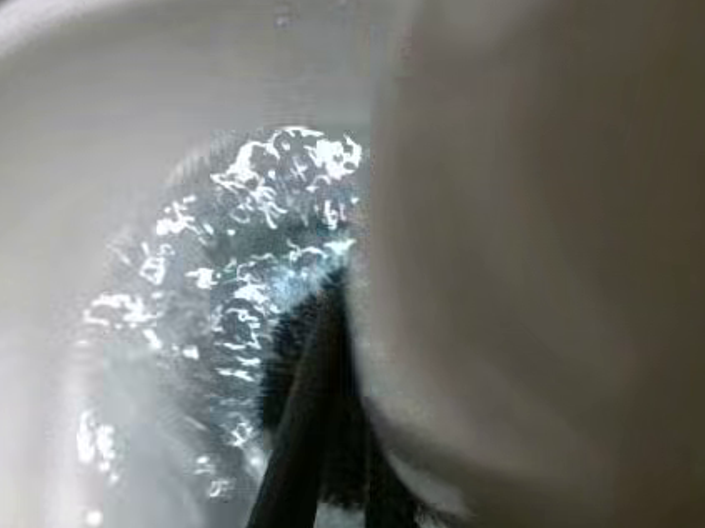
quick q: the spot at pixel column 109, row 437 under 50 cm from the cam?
Yes
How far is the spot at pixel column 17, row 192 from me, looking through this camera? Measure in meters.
Approximately 0.292 m
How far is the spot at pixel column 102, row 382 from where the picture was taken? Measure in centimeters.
Approximately 33.4 cm
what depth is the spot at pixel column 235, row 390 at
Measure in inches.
Approximately 14.0 in
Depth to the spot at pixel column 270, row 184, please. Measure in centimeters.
Approximately 34.2 cm
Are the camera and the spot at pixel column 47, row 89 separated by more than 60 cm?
No
